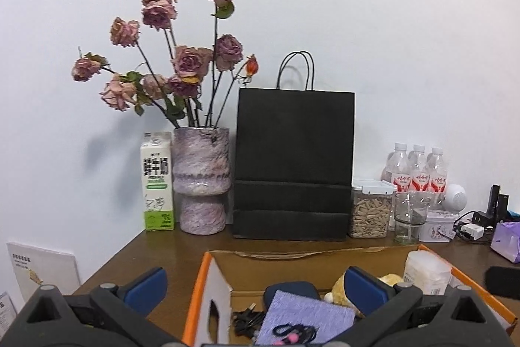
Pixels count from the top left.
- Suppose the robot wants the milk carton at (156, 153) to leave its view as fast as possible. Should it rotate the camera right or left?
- Right
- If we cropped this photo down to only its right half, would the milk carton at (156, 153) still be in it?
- No
